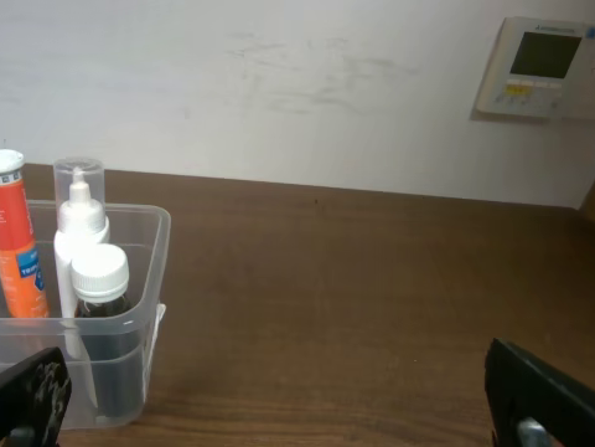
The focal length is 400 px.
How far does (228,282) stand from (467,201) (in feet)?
1.46

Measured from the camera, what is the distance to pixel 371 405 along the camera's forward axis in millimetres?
292

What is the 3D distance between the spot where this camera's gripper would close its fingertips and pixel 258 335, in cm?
24.8

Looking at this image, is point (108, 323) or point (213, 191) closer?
point (108, 323)

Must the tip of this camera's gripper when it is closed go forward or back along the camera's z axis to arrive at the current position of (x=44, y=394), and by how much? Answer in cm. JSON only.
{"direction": "back", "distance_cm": 1.9}

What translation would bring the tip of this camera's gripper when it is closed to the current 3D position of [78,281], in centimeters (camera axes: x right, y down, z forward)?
(-10.7, -0.4, 10.9)

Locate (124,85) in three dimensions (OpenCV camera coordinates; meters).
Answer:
(-0.240, -0.192, 0.535)

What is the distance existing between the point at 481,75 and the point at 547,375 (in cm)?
58.8

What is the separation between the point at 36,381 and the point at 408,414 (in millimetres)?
272

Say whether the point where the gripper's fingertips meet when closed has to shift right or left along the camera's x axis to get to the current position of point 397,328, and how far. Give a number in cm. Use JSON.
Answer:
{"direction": "right", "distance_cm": 9.7}

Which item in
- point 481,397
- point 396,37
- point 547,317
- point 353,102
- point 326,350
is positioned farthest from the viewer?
point 353,102

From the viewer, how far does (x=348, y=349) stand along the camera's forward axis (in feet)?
1.11

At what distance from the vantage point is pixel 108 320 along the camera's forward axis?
0.19 m

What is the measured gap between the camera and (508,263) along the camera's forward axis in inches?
19.87

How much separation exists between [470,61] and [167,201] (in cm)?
44.9

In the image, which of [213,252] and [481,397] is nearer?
[481,397]

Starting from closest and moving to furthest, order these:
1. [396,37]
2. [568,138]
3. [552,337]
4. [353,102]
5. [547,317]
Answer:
1. [552,337]
2. [547,317]
3. [396,37]
4. [353,102]
5. [568,138]

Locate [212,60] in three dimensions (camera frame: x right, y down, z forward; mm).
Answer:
(-115, -220, 532)

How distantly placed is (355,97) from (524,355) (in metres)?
0.53

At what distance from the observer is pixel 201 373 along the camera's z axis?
29.0 cm

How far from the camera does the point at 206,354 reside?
0.31 meters

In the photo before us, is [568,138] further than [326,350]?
Yes

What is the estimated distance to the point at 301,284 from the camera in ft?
1.33

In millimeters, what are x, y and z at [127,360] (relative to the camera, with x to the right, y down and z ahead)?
(-92, 74, 210)

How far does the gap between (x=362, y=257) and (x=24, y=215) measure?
338mm

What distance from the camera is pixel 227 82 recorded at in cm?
54.9

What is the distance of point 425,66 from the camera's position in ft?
1.84
